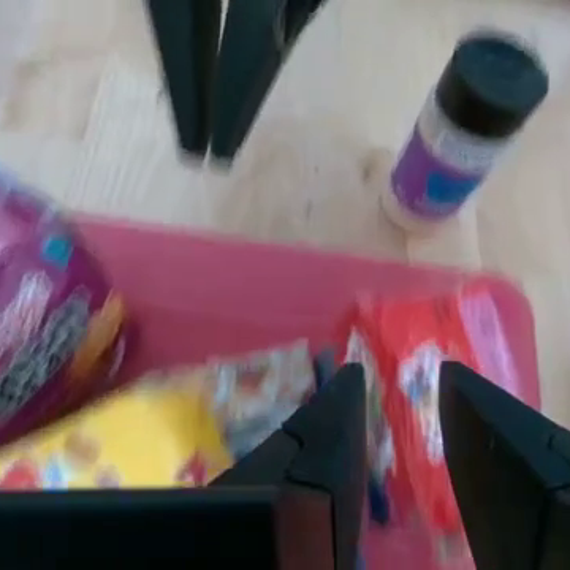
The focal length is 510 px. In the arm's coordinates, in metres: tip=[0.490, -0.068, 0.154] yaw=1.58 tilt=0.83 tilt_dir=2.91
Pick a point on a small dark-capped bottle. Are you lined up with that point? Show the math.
Small dark-capped bottle: at (463, 122)
Where the gripper would land if lowered vertically: (294, 468)
Offset right in the image ≈ 0.054 m
Offset up in the image ≈ 0.135 m
Image right, in the arm's axes = (cos(yaw), sin(yaw)) = (cos(1.58), sin(1.58)) = (-0.009, 1.000)
Image up, in the arm's axes = (-sin(yaw), cos(yaw)) = (-1.000, -0.009)
Move = offset right × image right + offset up × image up = 0.054 × (-0.009, 1.000) + 0.135 × (-1.000, -0.009) = (-0.135, 0.053) m
Goal = tip + move = (0.490, -0.068) + (-0.135, 0.053) = (0.355, -0.015) m
Length of the move = √((-0.135)² + 0.053²) = 0.145 m
Lined up (within 0.02 m)? 0.145 ≥ 0.02, so no
